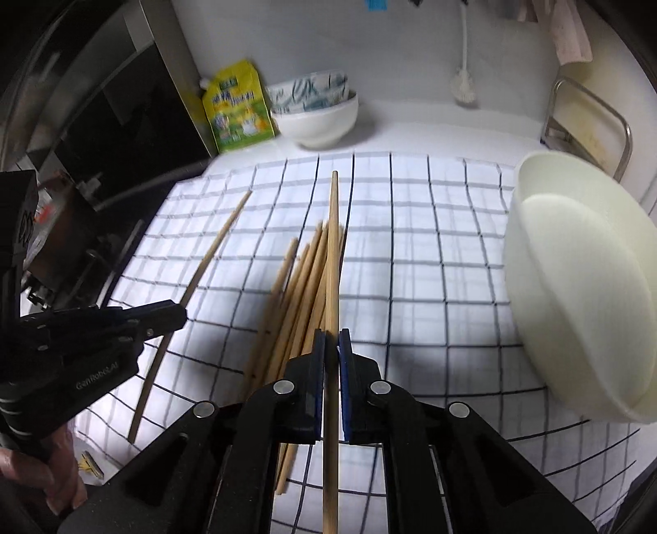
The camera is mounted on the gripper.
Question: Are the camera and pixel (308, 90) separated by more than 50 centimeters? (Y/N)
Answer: N.

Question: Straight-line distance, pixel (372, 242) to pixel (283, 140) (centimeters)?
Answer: About 30.4 centimeters.

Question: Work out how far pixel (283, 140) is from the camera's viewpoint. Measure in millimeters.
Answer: About 408 millimeters.

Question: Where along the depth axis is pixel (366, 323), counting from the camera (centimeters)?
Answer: About 19.9 centimeters.

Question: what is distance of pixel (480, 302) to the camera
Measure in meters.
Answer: About 0.189 meters.

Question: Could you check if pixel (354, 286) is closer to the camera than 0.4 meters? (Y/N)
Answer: Y.

